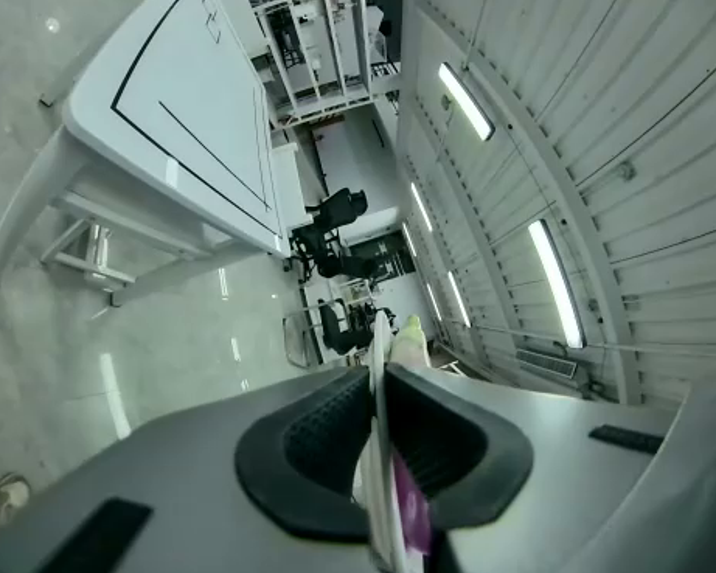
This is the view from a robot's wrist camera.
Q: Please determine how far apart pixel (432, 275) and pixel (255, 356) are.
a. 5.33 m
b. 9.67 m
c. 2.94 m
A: c
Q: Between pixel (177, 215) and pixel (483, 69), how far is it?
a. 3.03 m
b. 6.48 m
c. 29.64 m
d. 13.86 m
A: a
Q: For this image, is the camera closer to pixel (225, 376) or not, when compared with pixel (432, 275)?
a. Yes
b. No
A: a
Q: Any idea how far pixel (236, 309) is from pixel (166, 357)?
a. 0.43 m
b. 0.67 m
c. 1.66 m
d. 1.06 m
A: b
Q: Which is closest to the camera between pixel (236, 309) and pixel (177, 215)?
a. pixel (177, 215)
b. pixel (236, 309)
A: a
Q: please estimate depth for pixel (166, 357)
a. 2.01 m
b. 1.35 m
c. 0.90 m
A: c
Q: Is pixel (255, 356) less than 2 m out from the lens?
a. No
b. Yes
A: b
